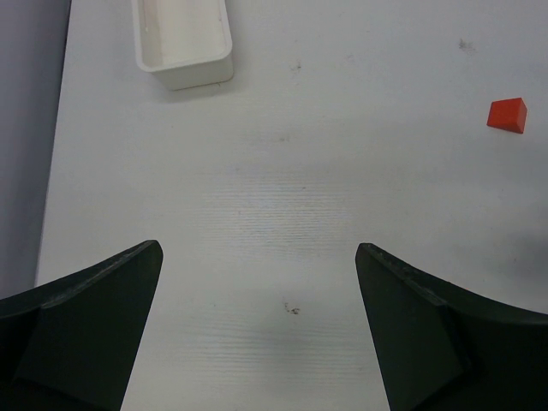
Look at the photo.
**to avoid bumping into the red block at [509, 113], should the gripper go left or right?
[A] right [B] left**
[B] left

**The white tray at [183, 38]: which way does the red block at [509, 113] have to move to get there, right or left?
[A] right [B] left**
[B] left

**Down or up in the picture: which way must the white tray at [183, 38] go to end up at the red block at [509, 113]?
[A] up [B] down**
[B] down

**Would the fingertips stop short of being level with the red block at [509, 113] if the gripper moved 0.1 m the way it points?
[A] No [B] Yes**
[B] Yes

